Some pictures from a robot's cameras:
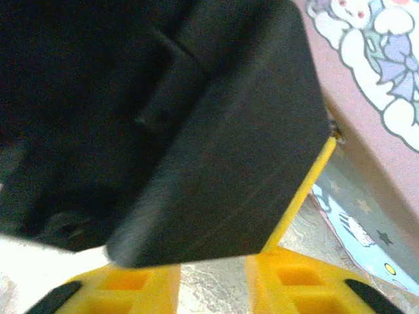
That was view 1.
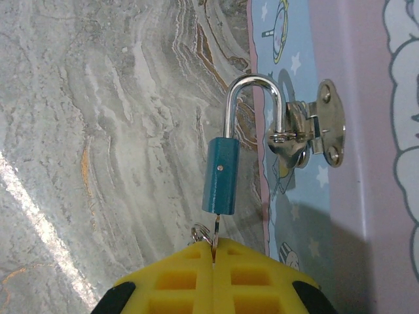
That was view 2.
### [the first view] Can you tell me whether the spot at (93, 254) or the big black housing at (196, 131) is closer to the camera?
the big black housing at (196, 131)

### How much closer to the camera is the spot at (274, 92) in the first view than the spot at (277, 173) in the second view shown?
5.2 centimetres

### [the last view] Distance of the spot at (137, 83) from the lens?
12.3 centimetres

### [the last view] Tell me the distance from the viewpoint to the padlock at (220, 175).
8.7 centimetres

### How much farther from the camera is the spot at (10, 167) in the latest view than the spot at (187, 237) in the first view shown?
6.2 centimetres

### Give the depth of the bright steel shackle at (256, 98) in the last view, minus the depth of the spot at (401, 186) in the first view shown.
-2.0 centimetres

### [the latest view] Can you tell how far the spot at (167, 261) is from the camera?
7.5 centimetres

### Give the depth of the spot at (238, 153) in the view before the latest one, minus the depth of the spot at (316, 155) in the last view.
-2.1 centimetres

